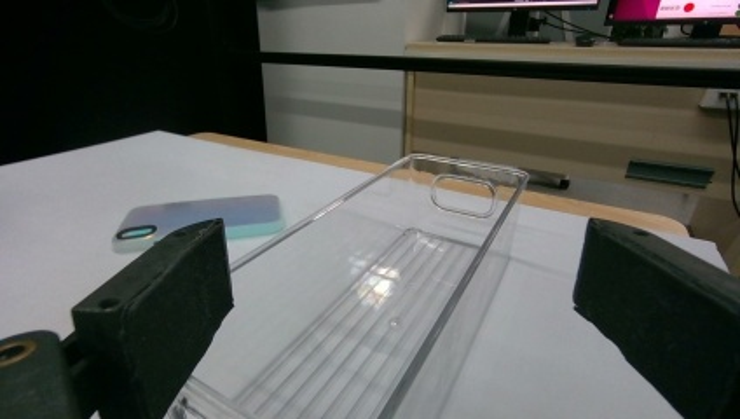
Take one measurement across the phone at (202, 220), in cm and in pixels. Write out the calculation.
Actual span ≈ 14.2 cm
Edge pixels: (118, 231), (280, 210)
Span in pixels = √((280 − 118)² + (231 − 210)²) = 163 px
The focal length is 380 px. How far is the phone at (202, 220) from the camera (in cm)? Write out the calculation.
Distance = focal length × actual span / span in pixels = 380 × 14.2 / 163 = 33.1 cm
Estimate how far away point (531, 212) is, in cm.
38.9
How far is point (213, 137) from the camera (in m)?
0.742
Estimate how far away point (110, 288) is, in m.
0.063
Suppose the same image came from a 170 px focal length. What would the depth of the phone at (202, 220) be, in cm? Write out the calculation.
Distance = focal length × actual span / span in pixels = 170 × 14.2 / 163 = 14.8 cm
